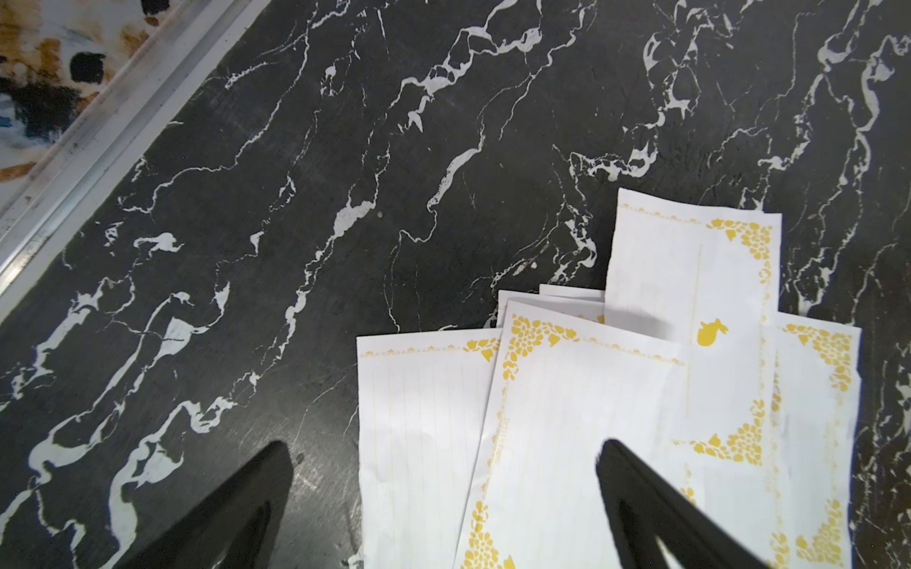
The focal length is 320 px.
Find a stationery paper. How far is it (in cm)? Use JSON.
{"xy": [422, 374], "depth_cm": 18.1}
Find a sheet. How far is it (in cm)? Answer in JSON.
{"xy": [691, 291], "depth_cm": 19.4}
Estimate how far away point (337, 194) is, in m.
0.185
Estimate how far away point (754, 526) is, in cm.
18.1
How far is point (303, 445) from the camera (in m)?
0.171
